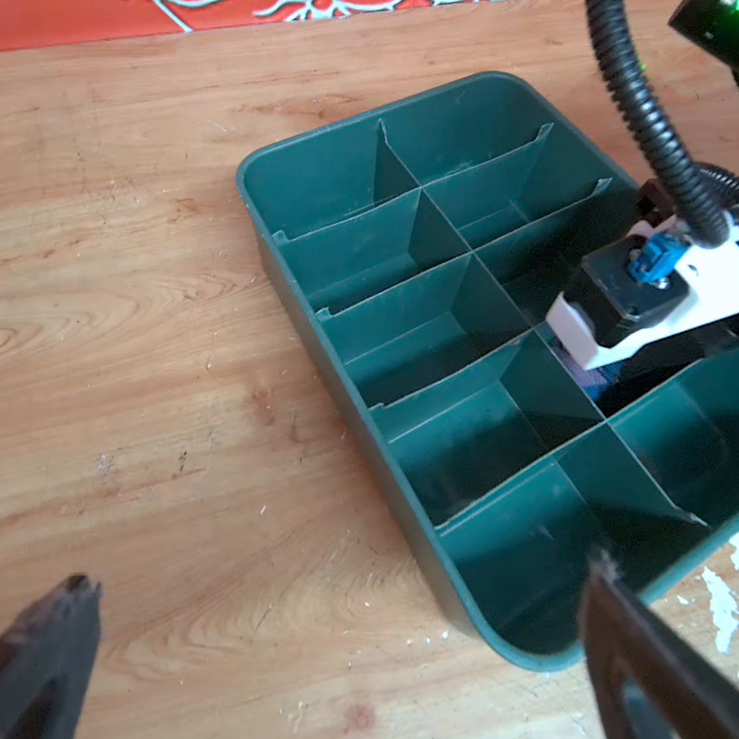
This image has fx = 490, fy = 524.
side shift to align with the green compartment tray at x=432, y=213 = 7.2 centimetres right
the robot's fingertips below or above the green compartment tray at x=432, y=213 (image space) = below
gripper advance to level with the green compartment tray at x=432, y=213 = 26.9 centimetres
